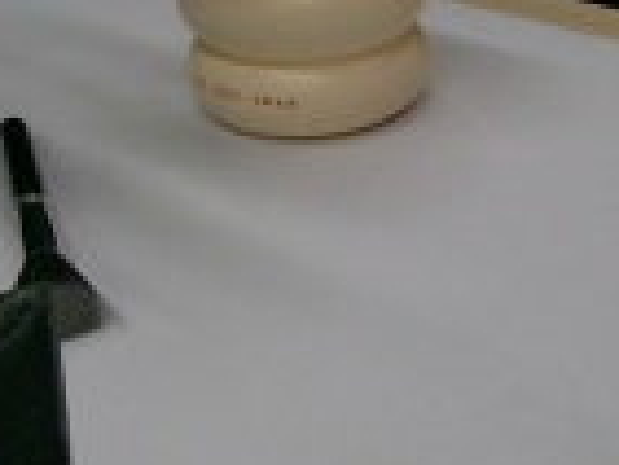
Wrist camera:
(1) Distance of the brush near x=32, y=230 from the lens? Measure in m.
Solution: About 0.329 m
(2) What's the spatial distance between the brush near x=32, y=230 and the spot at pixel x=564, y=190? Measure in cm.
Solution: About 18.5 cm
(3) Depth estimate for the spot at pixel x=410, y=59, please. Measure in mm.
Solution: About 392 mm
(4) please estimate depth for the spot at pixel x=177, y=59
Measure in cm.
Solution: About 48.1 cm
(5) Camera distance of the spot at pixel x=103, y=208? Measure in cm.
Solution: About 36.3 cm
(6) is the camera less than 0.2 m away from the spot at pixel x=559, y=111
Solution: Nope
